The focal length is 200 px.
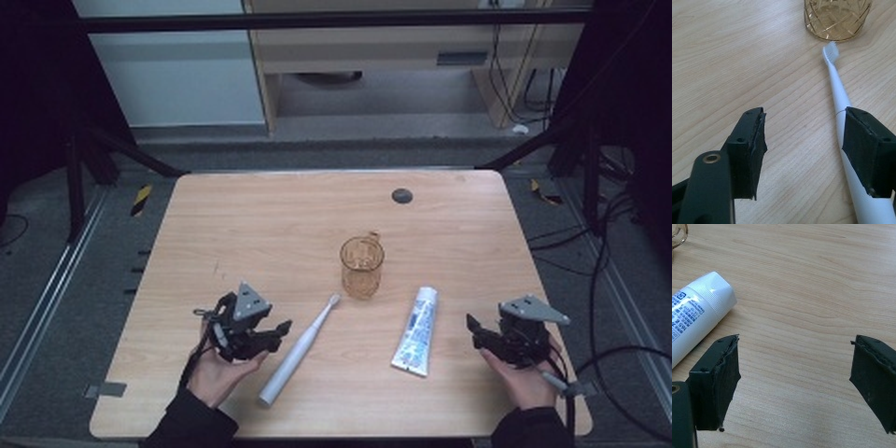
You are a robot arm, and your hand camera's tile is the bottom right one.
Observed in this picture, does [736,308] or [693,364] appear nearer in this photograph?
[693,364]

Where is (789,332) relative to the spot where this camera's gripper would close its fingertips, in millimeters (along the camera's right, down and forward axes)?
(-1, -9, 67)

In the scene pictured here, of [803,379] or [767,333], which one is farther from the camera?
[767,333]

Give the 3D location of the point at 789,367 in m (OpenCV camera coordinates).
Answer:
(0.004, 0.024, 0.159)

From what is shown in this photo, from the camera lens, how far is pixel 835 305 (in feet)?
0.660

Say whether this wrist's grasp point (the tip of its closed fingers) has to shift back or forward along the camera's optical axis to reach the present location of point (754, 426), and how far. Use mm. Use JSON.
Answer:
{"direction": "forward", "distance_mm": 20}

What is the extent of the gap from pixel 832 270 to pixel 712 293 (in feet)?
0.468

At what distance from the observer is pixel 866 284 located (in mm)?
222

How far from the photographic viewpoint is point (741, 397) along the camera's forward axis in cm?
14.4

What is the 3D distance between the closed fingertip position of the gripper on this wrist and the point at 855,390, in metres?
0.069

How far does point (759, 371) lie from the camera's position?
15.6 cm

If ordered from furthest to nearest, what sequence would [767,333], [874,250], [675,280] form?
[874,250]
[675,280]
[767,333]

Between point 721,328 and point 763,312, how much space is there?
42 mm

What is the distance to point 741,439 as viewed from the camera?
5.03 inches

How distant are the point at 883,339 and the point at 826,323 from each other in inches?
2.00

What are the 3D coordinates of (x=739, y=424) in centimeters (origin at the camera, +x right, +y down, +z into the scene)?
(-2.9, 5.8, 13.3)

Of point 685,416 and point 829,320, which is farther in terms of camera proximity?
point 829,320

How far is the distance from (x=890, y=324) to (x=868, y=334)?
0.027 meters

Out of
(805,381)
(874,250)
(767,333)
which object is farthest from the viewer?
(874,250)

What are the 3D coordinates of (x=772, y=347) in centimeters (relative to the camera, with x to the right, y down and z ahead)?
(-1.0, 1.0, 16.9)

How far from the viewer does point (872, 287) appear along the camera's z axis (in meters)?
0.219

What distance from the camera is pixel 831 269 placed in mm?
235

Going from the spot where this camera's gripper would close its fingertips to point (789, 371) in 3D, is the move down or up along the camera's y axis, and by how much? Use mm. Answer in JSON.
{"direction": "down", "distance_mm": 21}

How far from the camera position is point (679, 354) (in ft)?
0.472

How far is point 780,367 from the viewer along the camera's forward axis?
0.521 feet

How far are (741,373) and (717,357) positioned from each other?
80 millimetres

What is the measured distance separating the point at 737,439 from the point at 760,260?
0.192 metres
